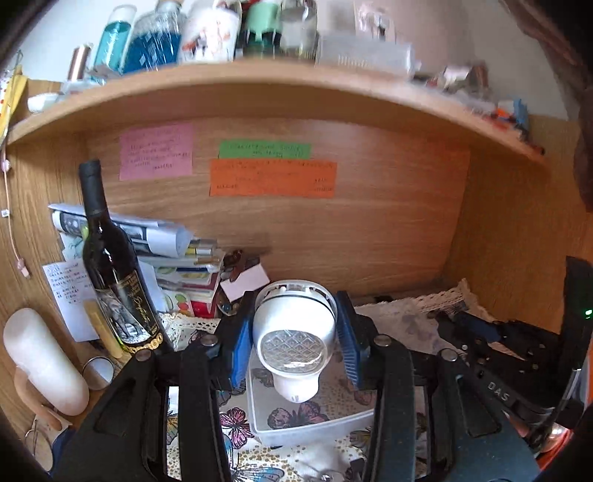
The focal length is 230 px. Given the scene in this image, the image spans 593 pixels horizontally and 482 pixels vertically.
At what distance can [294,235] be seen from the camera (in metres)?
0.39

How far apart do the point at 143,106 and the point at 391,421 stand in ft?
0.86

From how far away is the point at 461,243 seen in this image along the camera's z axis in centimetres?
41.4

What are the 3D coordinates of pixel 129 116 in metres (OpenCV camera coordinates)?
(-0.201, -0.147, 0.189)

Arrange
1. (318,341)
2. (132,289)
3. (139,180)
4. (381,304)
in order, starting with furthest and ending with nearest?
(381,304), (139,180), (132,289), (318,341)

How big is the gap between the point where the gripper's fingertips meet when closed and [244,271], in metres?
0.21

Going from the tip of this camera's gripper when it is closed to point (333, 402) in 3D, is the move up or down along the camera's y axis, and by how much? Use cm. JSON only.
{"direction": "down", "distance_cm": 17.0}

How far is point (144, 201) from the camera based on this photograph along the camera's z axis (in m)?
0.33

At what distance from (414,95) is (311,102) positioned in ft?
0.32

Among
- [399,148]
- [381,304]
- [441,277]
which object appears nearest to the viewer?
[399,148]

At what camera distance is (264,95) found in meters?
0.16

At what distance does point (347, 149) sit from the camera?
1.122ft

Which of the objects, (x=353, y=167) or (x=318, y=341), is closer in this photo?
(x=318, y=341)

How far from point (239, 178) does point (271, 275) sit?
0.601 ft

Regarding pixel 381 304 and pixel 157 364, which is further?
pixel 381 304

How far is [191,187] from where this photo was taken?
33.2 cm

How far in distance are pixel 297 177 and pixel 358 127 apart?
13.2cm

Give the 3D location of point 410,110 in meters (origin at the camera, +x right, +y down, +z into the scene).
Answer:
(0.093, -0.105, 0.147)

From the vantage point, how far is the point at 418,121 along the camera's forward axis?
19.1 cm

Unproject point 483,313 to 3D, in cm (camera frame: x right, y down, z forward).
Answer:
(37.0, 14.6, 32.0)

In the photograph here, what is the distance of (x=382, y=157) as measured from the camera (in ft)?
1.16

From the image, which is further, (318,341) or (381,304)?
(381,304)

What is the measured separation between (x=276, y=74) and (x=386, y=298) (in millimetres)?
439

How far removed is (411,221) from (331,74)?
0.37 m

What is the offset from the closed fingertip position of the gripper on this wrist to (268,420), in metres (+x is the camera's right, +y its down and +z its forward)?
(-0.032, 0.176, 0.073)

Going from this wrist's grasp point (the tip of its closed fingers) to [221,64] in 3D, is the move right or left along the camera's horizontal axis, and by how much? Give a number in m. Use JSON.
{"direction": "left", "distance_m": 0.045}

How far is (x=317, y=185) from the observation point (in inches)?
14.25
